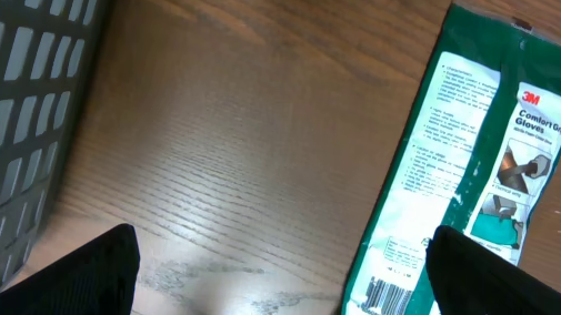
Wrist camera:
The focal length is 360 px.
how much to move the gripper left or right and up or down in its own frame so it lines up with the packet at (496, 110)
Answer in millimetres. Right by 174 millimetres / down by 50 millimetres
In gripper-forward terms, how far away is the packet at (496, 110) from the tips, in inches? 7.6 inches
